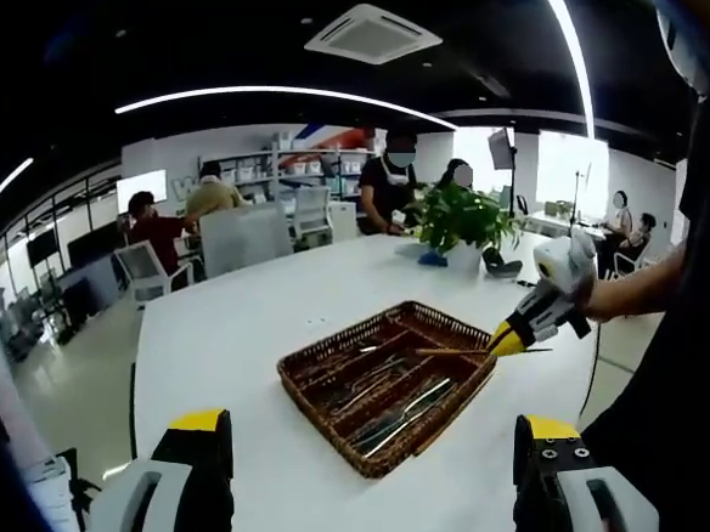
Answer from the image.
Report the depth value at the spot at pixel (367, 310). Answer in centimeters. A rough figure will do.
63
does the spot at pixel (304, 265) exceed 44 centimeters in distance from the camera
Yes
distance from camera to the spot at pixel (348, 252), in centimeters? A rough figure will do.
109
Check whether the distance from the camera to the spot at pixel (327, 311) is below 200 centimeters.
Yes
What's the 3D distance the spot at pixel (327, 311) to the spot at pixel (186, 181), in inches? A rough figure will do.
179
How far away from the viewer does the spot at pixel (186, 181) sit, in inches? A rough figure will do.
145
